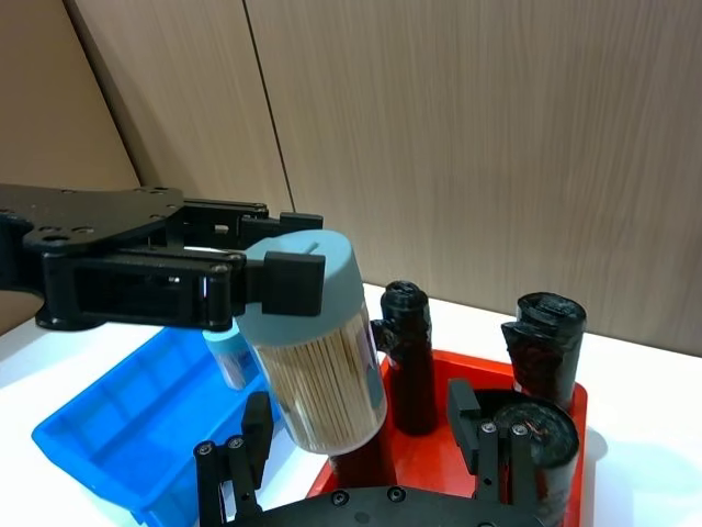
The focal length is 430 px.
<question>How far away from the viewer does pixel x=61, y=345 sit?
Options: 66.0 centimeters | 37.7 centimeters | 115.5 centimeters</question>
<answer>66.0 centimeters</answer>
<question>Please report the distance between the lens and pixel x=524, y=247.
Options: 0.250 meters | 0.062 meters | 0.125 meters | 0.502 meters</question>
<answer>0.502 meters</answer>
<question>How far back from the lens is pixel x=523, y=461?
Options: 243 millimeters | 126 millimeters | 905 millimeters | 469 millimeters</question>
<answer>126 millimeters</answer>
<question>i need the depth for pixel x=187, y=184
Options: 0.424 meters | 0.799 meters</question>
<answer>0.799 meters</answer>
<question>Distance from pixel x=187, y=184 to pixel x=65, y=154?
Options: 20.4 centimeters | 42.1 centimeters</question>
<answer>20.4 centimeters</answer>
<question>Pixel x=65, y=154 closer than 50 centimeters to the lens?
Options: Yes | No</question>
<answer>No</answer>
